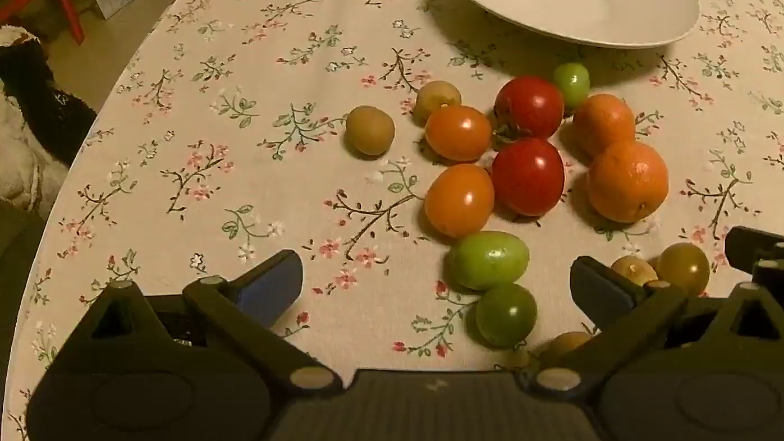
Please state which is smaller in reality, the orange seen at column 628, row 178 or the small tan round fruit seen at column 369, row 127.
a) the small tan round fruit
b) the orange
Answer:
a
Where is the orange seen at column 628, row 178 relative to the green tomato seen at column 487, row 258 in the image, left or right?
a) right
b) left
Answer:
a
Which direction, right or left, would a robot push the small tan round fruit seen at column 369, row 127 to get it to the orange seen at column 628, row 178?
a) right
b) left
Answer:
a
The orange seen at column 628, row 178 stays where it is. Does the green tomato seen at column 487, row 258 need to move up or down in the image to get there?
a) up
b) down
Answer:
a
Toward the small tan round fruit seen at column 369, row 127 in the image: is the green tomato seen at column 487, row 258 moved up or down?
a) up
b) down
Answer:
a
